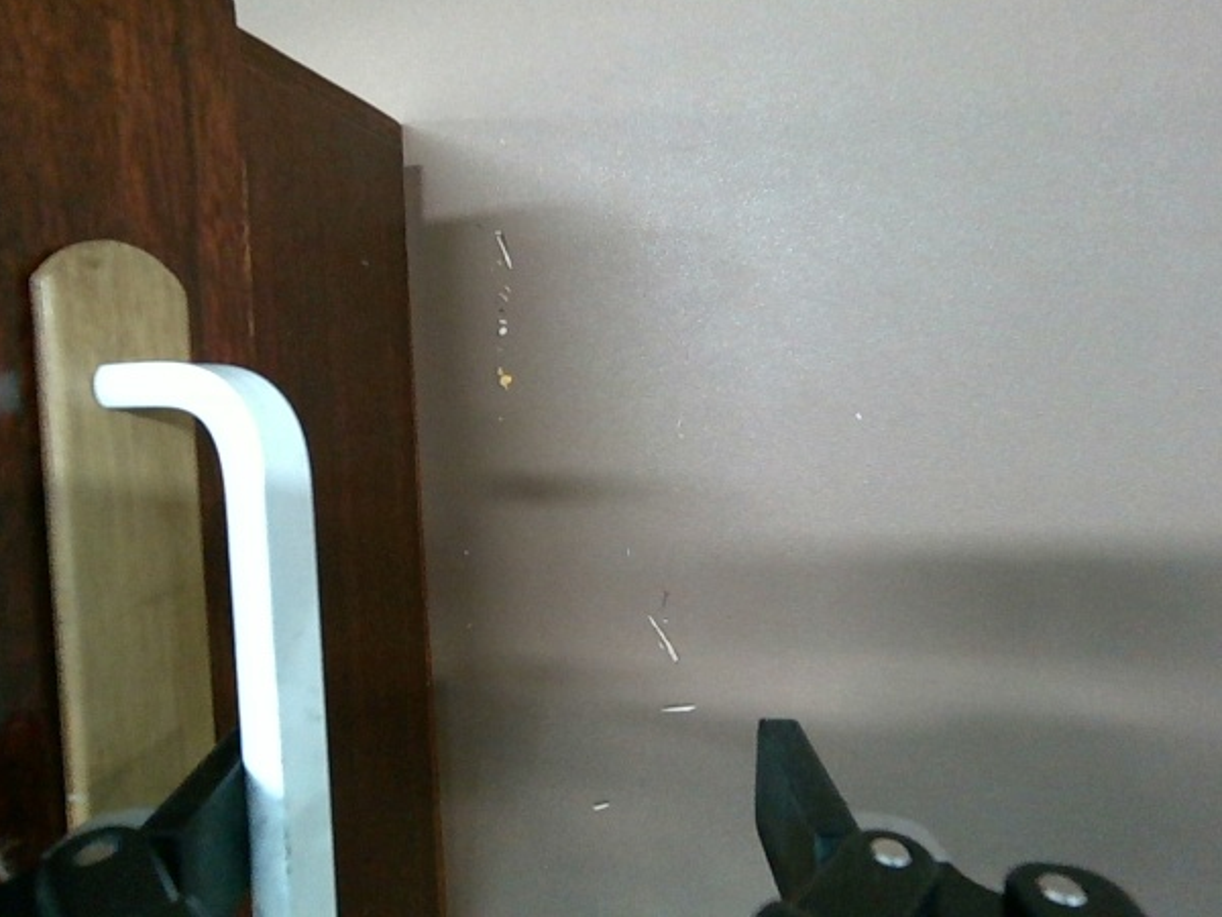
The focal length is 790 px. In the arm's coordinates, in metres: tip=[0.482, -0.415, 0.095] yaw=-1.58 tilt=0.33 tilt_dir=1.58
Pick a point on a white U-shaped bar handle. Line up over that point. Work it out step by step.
White U-shaped bar handle: at (267, 632)
Spot straight below the gripper: (647, 595)
Gap right in the picture: about -0.022 m
Gap up in the picture: about 0.036 m, ignoring height (the point only appears below the landing spot because of the viewpoint)
Picture right, in the arm's axes = (cos(yaw), sin(yaw)) = (cos(-1.58), sin(-1.58)) = (-0.009, -1.000)
Picture up, in the arm's axes = (-sin(yaw), cos(yaw)) = (1.000, -0.009)
Move = gap right * picture right + gap up * picture up = -0.022 * (-0.009, -1.000) + 0.036 * (1.000, -0.009) = (0.036, 0.022) m
New position = tip + move = (0.482, -0.415) + (0.036, 0.022) = (0.518, -0.393) m
Distance to move = sqrt(0.036^2 + 0.022^2) = 0.042 m
Lined up already (within 0.02 m)? 0.042 >= 0.02, so no
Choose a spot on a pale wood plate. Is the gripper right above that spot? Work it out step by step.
Pale wood plate: at (125, 551)
Spot straight below the gripper: (647, 595)
Gap right in the picture: about -0.058 m
Gap up in the picture: about 0.045 m
Picture right, in the arm's axes = (cos(yaw), sin(yaw)) = (cos(-1.58), sin(-1.58)) = (-0.009, -1.000)
Picture up, in the arm's axes = (-sin(yaw), cos(yaw)) = (1.000, -0.009)
Move = gap right * picture right + gap up * picture up = -0.058 * (-0.009, -1.000) + 0.045 * (1.000, -0.009) = (0.046, 0.058) m
New position = tip + move = (0.482, -0.415) + (0.046, 0.058) = (0.528, -0.357) m
Distance to move = sqrt(0.046^2 + 0.058^2) = 0.074 m
Lined up (within 0.02 m)? 0.074 >= 0.02, so no
